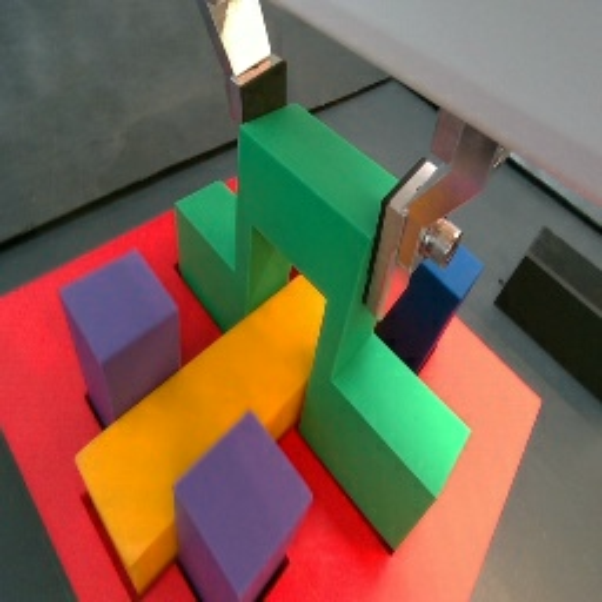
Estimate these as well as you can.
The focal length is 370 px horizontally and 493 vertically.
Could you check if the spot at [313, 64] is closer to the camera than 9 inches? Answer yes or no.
No

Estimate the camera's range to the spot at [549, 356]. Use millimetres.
329

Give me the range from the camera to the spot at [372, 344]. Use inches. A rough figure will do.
6

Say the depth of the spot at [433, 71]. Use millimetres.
66

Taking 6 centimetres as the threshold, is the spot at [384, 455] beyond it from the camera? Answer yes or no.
Yes

